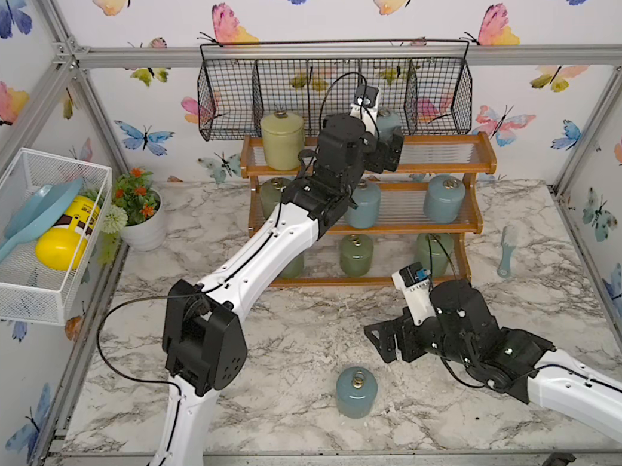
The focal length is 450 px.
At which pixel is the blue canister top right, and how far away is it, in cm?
(356, 389), 80.5 cm
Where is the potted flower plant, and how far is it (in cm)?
(135, 216), 103.3 cm
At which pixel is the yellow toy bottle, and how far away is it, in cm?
(64, 244), 71.0 cm
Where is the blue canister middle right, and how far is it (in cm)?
(443, 197), 91.6 cm
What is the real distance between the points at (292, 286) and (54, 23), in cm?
71.8
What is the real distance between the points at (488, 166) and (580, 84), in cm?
37.3
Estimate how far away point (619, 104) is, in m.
1.023
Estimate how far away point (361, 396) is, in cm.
80.3
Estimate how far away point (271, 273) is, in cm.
59.3
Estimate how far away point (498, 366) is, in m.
0.574
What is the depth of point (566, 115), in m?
1.083
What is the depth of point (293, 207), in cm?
62.5
